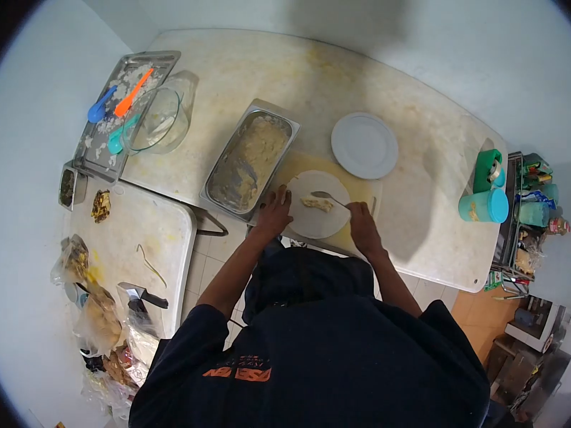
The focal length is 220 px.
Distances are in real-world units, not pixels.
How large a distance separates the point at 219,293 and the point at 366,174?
0.54 m

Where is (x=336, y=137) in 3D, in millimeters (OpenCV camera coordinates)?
(156, -241, 648)

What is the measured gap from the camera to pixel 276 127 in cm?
67.3

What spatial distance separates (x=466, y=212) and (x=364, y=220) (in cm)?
50.3

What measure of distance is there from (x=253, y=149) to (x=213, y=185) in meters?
0.17

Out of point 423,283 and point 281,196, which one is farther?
point 423,283

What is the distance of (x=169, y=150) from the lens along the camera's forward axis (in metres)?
0.66

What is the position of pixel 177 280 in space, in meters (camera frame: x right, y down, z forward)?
(-0.375, 0.226, 0.670)

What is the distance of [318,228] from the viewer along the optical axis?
649 millimetres

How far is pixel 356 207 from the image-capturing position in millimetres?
536

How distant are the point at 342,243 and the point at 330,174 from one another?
214 mm

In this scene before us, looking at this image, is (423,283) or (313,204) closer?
(313,204)

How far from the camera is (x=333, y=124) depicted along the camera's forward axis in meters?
0.66

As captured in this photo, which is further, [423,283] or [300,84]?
[423,283]

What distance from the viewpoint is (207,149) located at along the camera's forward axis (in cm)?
69.5

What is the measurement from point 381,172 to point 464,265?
1.659ft

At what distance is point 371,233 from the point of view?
0.50 m

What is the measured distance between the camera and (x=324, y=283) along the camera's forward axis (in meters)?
0.45

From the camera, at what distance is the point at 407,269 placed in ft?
2.11

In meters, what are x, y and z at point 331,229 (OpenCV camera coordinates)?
(0.136, 0.045, 0.639)

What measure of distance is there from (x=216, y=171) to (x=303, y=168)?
265 millimetres
